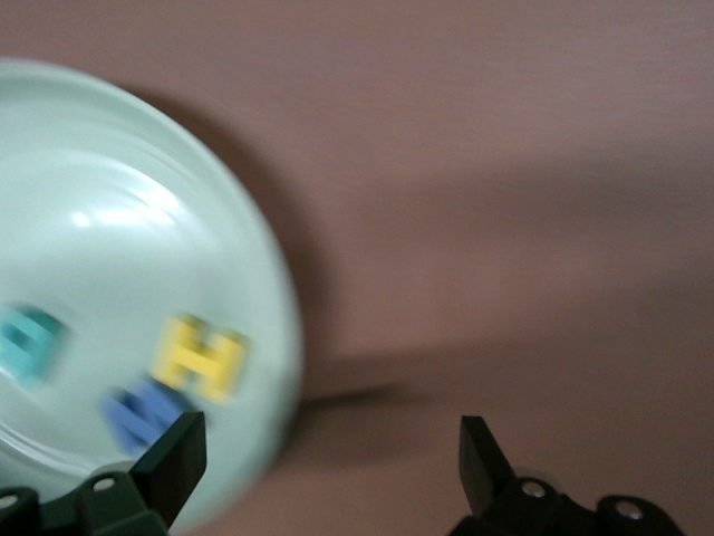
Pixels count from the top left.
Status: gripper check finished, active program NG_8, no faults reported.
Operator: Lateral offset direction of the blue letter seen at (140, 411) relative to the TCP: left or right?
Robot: left
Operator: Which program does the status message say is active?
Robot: The active program is NG_8.
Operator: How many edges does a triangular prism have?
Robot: Nine edges
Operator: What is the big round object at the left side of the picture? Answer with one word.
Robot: Plate
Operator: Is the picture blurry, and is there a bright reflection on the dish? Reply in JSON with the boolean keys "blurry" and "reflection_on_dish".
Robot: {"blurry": true, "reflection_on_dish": true}
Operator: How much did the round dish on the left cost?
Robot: The photo doesn't show what the dish cost, so I can't tell.
